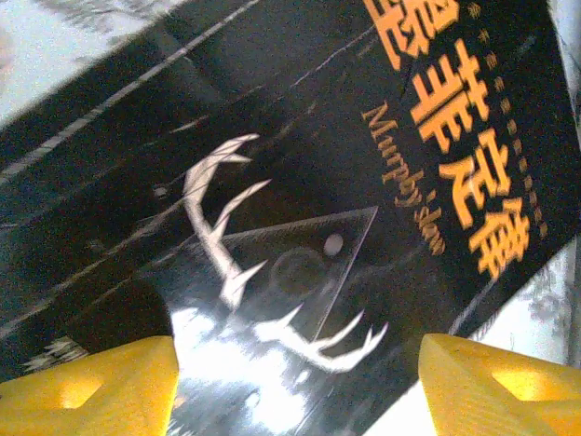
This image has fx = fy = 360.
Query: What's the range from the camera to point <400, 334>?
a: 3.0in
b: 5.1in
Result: b
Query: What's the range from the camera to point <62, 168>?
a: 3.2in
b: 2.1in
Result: a
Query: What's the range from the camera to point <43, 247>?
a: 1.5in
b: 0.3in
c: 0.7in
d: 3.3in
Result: d
